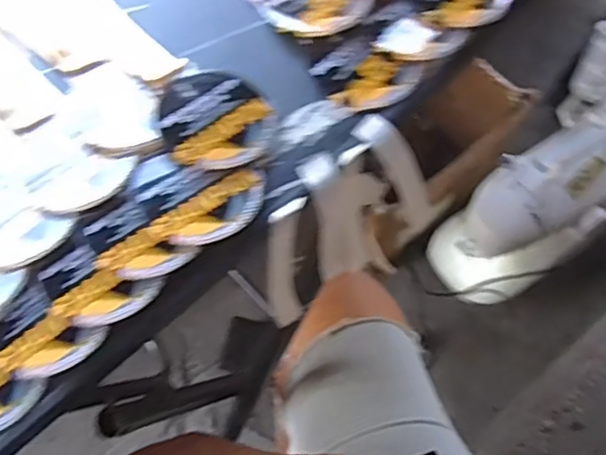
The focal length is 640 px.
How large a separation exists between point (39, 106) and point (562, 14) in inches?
48.59

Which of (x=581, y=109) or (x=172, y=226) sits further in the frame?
(x=581, y=109)

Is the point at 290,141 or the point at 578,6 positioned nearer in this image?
the point at 290,141

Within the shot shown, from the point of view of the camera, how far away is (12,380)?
0.34 metres

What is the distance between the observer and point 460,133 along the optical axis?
1.12 meters

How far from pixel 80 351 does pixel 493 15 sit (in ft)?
1.08

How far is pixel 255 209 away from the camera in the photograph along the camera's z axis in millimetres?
376

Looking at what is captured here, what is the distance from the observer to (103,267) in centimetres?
36.1

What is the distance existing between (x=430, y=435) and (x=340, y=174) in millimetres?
294

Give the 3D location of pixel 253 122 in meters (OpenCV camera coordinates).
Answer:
(-0.031, -0.066, 0.402)

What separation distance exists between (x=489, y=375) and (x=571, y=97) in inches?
17.67

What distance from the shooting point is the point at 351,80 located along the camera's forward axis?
0.42 metres

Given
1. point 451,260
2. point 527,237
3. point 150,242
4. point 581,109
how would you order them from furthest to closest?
point 451,260 > point 581,109 > point 527,237 > point 150,242

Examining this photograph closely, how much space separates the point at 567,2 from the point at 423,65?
110.0 cm

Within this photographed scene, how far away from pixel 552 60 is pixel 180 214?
1250 mm

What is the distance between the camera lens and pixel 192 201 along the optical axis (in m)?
0.38

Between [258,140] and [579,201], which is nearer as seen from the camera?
[258,140]

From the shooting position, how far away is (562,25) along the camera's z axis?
1360mm

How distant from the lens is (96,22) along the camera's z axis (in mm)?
447

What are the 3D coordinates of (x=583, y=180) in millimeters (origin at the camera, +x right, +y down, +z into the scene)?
(388, -64, 885)

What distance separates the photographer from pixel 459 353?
1047 millimetres

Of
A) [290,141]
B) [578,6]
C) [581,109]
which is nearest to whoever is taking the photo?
[290,141]

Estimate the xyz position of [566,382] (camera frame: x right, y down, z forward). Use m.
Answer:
(0.291, 0.171, 0.702)
